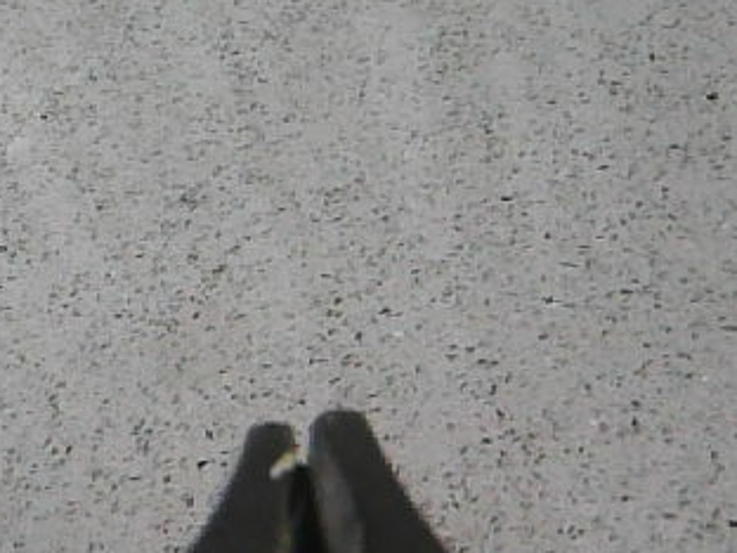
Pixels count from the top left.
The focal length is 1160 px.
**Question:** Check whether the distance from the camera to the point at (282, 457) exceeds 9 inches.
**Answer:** No.

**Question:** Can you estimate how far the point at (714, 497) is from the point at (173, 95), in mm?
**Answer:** About 234 millimeters apart.

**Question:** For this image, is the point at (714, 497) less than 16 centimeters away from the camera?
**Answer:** No.

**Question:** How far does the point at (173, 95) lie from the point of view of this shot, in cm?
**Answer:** It's roughly 41.6 centimeters from the lens.

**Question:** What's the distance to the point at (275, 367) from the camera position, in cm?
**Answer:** I'd estimate 32.7 centimeters.

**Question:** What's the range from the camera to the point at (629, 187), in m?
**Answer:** I'd say 0.346 meters.

